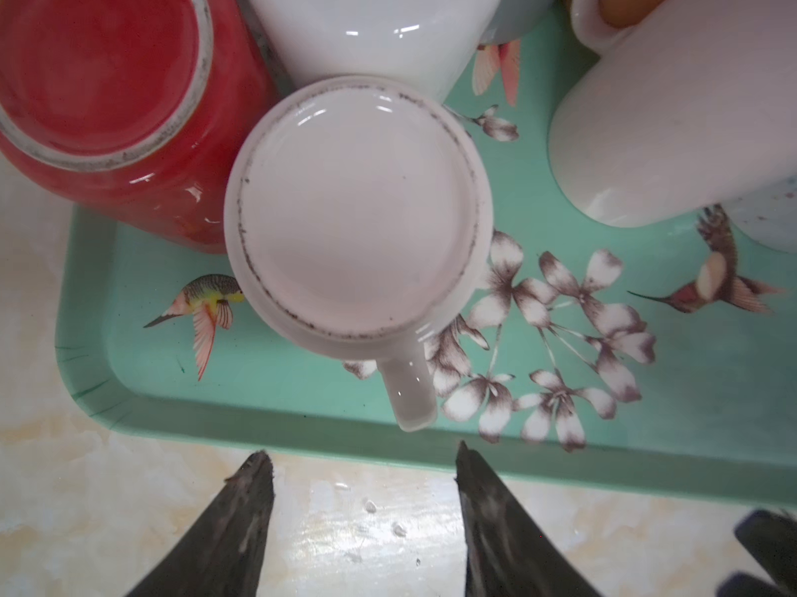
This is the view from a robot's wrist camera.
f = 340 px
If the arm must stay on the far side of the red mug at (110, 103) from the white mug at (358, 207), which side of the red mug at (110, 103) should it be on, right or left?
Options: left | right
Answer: left
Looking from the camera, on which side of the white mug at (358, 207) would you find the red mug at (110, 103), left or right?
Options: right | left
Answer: left
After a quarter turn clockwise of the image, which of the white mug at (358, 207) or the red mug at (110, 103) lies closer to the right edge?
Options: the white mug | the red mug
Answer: the red mug
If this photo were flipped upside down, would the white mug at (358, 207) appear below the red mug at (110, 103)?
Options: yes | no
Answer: no
